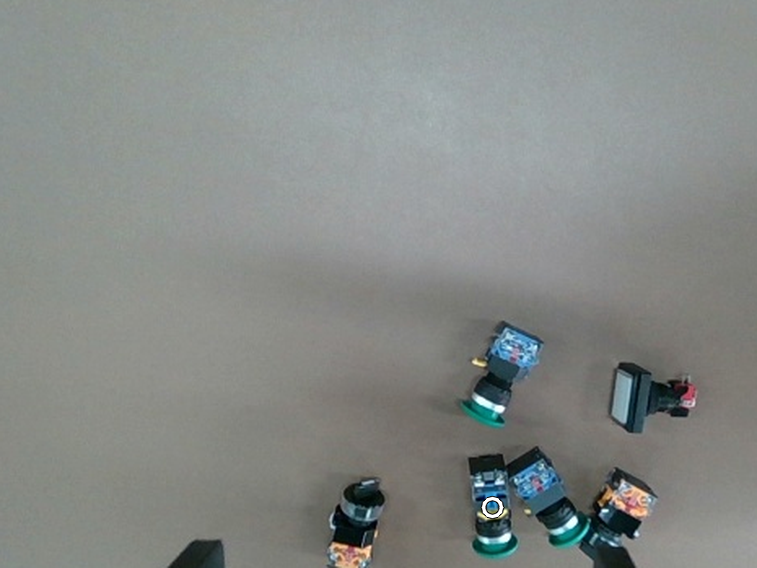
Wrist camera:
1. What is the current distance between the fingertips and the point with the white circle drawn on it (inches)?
13.7 inches
